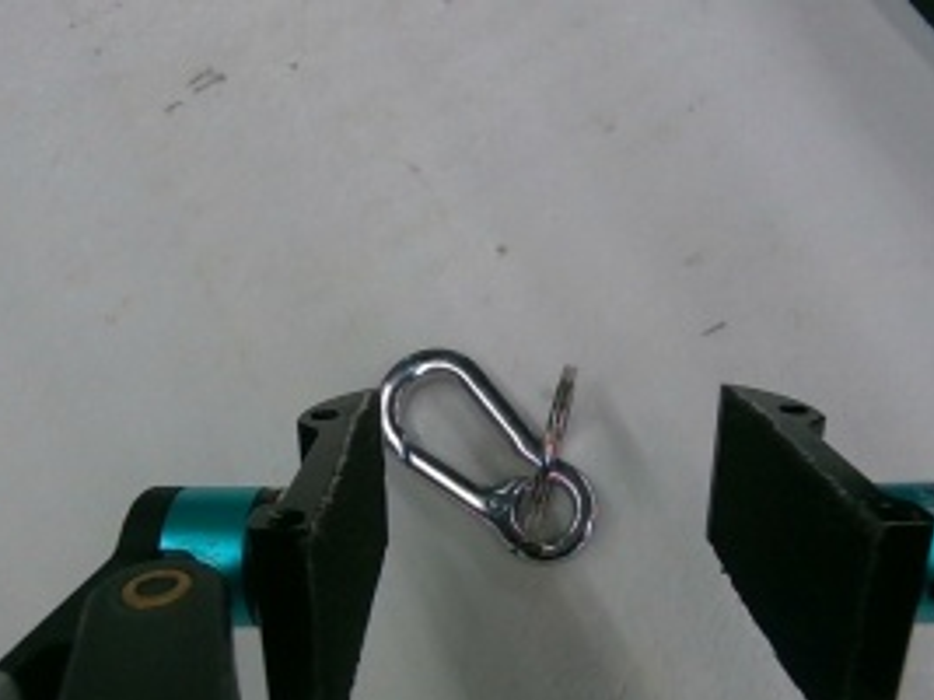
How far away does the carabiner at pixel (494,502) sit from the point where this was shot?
~0.133 metres
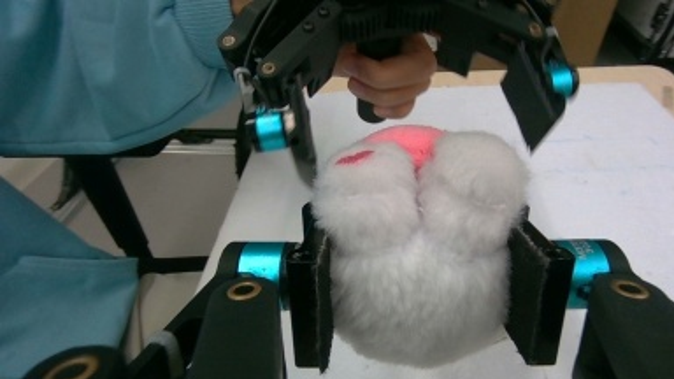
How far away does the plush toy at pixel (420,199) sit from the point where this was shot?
~0.090 metres
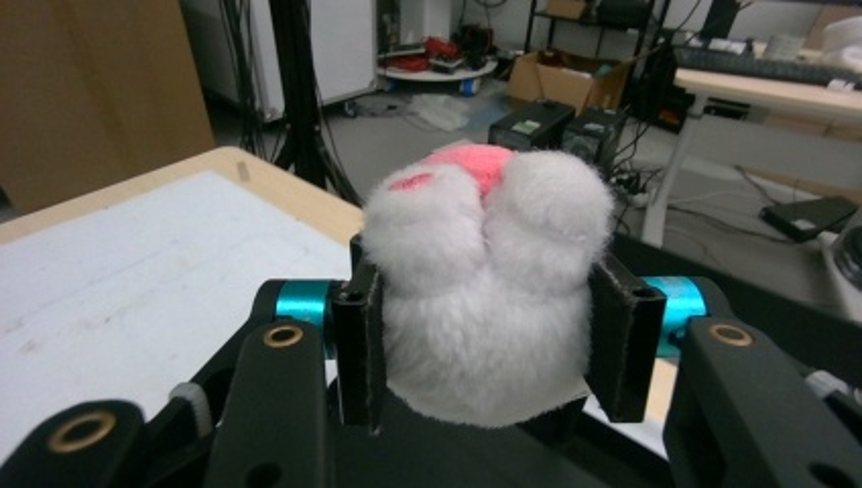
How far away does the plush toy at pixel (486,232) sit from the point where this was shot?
~0.089 metres
